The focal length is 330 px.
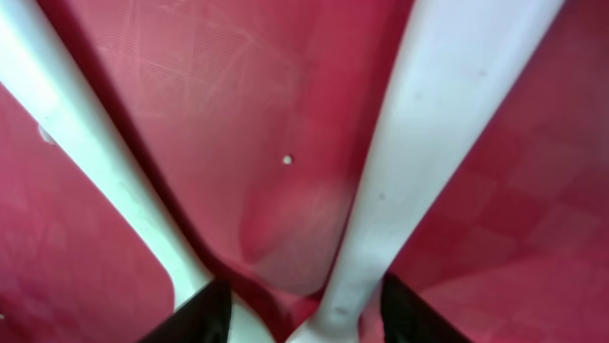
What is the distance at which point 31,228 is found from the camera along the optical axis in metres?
0.12

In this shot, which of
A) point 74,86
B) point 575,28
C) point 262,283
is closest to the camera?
point 575,28

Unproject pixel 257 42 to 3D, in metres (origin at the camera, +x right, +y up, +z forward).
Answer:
(-0.010, 0.028, 0.071)

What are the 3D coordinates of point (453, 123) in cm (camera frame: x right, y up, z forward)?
(2.9, 0.9, 6.4)

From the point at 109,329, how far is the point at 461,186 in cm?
14.7

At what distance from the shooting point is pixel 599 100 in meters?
0.06

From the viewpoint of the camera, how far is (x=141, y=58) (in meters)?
0.08

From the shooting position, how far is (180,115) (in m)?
0.08

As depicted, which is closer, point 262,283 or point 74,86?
point 74,86

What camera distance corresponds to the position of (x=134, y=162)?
91 millimetres

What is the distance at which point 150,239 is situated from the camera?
0.325 feet

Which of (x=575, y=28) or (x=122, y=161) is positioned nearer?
(x=575, y=28)

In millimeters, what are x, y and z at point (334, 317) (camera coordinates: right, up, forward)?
(9, -44, 99)

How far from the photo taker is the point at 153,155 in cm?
9.1

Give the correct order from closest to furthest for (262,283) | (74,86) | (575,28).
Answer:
(575,28) < (74,86) < (262,283)

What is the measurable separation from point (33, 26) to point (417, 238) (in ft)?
0.34

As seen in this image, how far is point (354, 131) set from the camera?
76mm

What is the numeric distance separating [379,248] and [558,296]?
0.165 ft

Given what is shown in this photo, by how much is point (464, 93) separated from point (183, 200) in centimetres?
7.7

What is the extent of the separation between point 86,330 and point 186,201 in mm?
96

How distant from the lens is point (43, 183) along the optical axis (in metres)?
0.10

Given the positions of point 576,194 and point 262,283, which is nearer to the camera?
point 576,194

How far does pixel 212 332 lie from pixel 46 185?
0.07 m
